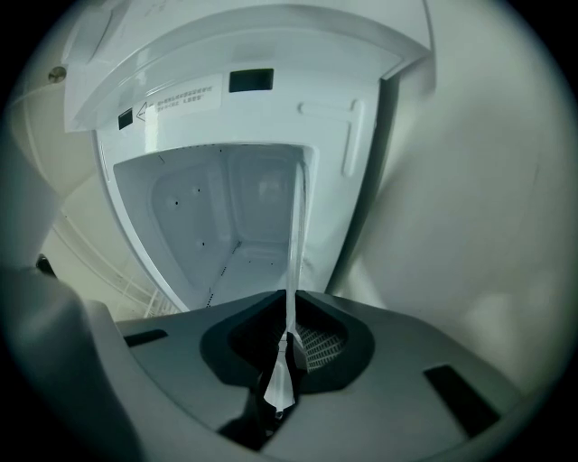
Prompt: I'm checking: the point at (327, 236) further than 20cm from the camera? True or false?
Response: False.

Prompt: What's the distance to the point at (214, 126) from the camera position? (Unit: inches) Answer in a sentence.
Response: The point at (214, 126) is at a depth of 2.3in.

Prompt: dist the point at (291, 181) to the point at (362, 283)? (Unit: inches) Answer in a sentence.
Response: As the crow flies, the point at (291, 181) to the point at (362, 283) is 11.2in.

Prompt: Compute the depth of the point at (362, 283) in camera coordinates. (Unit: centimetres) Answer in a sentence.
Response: The point at (362, 283) lies at roughly 10.1cm from the camera.

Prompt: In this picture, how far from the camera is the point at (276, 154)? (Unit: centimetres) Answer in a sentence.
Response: The distance from the camera to the point at (276, 154) is 29.3cm.

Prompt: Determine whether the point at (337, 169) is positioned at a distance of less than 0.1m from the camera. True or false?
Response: True.

